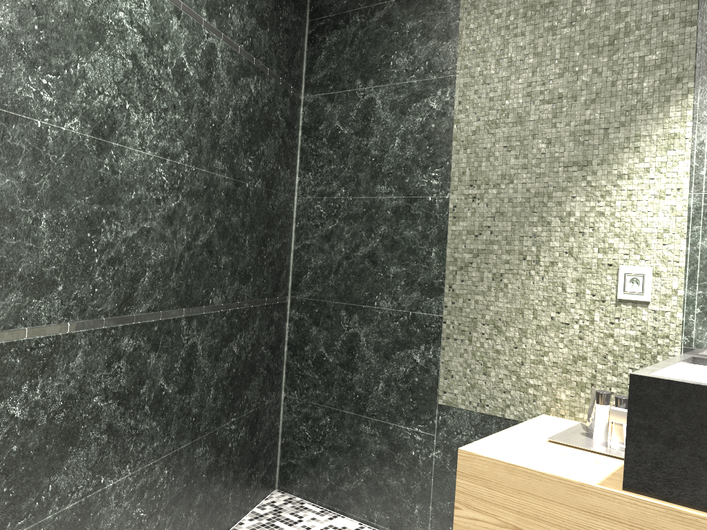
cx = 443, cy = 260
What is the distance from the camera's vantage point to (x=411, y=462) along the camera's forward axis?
2.84m

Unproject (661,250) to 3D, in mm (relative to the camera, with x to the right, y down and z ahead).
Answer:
(802, -38, 2229)

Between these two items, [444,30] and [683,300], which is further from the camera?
[444,30]

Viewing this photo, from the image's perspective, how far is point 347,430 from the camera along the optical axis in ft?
10.1

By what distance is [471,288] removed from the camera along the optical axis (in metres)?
2.69

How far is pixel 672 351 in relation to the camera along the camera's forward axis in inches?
86.3

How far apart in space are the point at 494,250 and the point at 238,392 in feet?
4.50

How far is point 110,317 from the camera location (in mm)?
1912

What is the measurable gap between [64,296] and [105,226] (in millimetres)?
258

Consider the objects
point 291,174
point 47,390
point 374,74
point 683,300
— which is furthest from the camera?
point 291,174

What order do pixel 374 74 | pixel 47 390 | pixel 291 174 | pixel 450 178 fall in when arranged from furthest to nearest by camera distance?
pixel 291 174 → pixel 374 74 → pixel 450 178 → pixel 47 390

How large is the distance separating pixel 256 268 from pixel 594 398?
5.55 feet

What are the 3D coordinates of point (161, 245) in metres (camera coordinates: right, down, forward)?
(-1.01, -0.05, 2.16)

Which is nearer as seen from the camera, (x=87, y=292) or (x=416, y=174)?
(x=87, y=292)

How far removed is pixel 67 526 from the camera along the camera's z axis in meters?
1.79

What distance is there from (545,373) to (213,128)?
1684 mm

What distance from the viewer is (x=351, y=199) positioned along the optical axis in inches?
123

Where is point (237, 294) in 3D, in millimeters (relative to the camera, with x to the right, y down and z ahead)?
(-943, 154, 2751)

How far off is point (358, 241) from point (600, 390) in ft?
4.83

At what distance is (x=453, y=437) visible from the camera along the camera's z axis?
8.90ft

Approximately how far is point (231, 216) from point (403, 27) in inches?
49.0

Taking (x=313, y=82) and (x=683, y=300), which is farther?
(x=313, y=82)

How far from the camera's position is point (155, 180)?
6.89 feet
